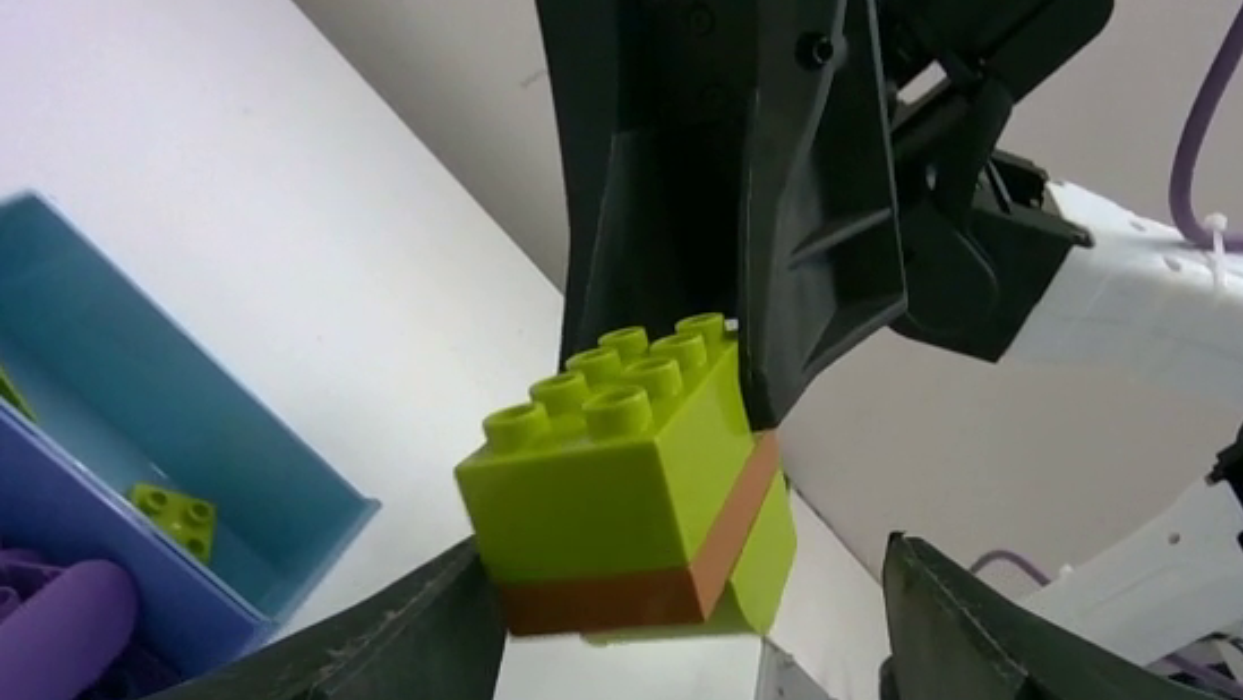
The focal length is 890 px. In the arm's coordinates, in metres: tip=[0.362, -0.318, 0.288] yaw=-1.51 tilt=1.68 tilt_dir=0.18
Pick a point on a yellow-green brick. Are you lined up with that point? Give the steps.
Yellow-green brick: pixel (605, 476)
Where the gripper would land if lowered straight down: (693, 555)
Offset right in the picture ≈ -0.030 m
Offset up in the picture ≈ -0.014 m (as if seen from straight overhead; perspective puts the point's pixel above the landing spot)
Picture right, in the arm's axes = (cos(yaw), sin(yaw)) = (cos(-1.51), sin(-1.51)) = (0.061, -0.998)
Picture up, in the arm's axes = (-sin(yaw), cos(yaw)) = (0.998, 0.061)
Move = offset right * picture right + offset up * picture up = -0.030 * (0.061, -0.998) + (-0.014) * (0.998, 0.061) = (-0.016, 0.029) m
Target = tip + move = (0.362, -0.318) + (-0.016, 0.029) = (0.346, -0.289) m
Length of the move = sqrt((-0.016)^2 + 0.029^2) = 0.033 m
Lined up (within 0.02 m)? 0.033 >= 0.02, so no
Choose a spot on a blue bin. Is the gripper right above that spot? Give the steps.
Blue bin: pixel (132, 404)
Where the gripper would land if lowered straight down: (693, 555)
Offset right in the picture ≈ -0.082 m
Offset up in the picture ≈ 0.182 m
Picture right, in the arm's axes = (cos(yaw), sin(yaw)) = (cos(-1.51), sin(-1.51)) = (0.061, -0.998)
Picture up, in the arm's axes = (-sin(yaw), cos(yaw)) = (0.998, 0.061)
Move = offset right * picture right + offset up * picture up = -0.082 * (0.061, -0.998) + 0.182 * (0.998, 0.061) = (0.177, 0.093) m
Target = tip + move = (0.362, -0.318) + (0.177, 0.093) = (0.539, -0.225) m
Length of the move = sqrt(0.177^2 + 0.093^2) = 0.200 m
Lined up (within 0.02 m)? 0.200 >= 0.02, so no
